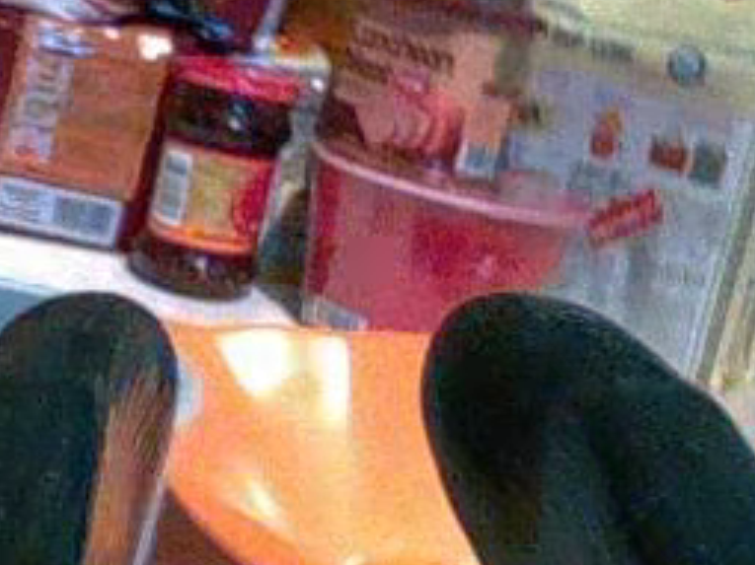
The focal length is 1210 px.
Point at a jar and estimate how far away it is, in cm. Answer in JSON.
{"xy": [226, 110], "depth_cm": 53.5}
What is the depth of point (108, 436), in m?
0.078
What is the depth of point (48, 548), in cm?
6.5
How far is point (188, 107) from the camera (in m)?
0.538
